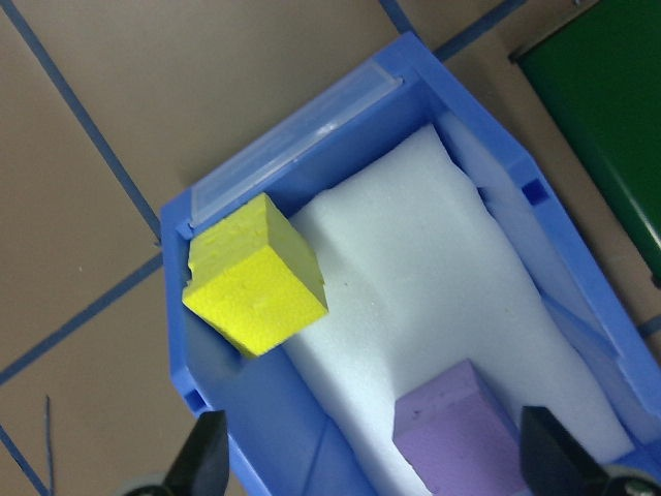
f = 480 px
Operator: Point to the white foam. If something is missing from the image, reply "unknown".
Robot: (433, 278)
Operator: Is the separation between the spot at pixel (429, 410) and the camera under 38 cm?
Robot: Yes.
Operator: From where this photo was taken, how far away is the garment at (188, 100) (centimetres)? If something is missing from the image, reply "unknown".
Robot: unknown
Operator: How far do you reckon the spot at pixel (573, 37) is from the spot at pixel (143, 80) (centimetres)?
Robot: ~29.4 cm.
